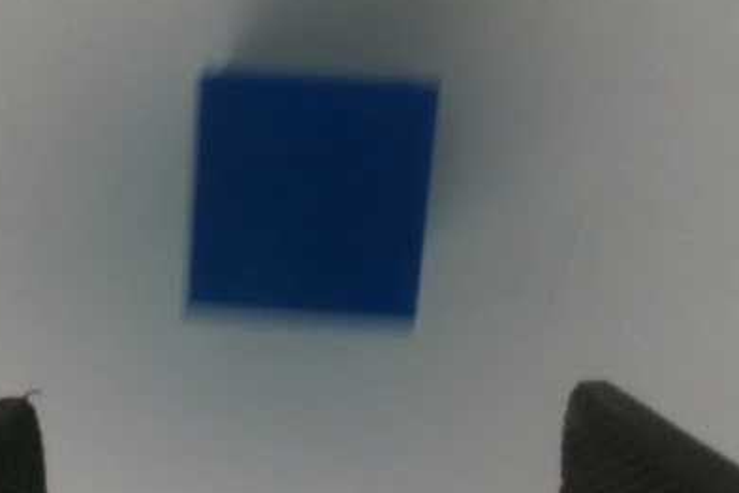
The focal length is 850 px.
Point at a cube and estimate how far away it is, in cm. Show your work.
Location: (313, 198)
Endpoints: (300, 314), (319, 74)
Apparent size = √((319 − 300)² + (314 − 74)²) = 241 px
Physical size ≈ 4.9 cm
Distance from the camera = focal length × physical size / apparent size = 850 × 4.9 / 241 = 17.3 cm
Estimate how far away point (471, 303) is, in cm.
22.7
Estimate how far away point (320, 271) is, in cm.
17.4
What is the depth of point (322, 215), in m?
0.17
